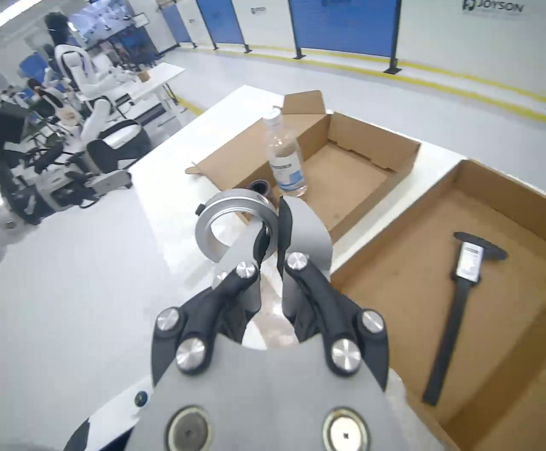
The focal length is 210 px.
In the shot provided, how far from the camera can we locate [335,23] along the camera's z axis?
223.7 cm

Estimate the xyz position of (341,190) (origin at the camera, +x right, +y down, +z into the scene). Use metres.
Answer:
(0.143, -0.056, 0.426)

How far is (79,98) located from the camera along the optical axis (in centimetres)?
190.8

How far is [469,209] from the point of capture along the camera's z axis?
327 millimetres

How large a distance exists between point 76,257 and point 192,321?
2560mm

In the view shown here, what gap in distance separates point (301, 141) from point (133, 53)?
6.626 m

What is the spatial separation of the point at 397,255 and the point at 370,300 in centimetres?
8.7

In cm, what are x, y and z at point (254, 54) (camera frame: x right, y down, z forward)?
(-34.5, -298.1, 363.6)

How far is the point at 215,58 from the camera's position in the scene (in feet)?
13.750

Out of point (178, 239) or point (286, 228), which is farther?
point (178, 239)

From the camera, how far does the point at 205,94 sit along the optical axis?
3221mm

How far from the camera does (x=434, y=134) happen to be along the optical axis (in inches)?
58.62

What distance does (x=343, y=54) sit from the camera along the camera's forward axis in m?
2.445

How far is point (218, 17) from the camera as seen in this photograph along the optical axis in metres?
3.740

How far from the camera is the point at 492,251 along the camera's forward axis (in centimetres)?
27.0

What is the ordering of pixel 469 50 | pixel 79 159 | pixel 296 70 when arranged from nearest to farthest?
pixel 79 159 < pixel 469 50 < pixel 296 70

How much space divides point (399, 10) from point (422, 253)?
98.54 inches

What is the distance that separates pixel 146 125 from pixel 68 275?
2.223m

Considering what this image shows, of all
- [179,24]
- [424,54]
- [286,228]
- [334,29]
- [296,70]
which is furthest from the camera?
[179,24]

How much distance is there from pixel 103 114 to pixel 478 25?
3.386 m

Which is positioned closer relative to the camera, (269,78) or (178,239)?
(178,239)

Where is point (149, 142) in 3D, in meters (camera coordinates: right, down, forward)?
(-1.482, -0.901, 2.397)

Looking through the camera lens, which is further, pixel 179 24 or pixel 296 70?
pixel 179 24
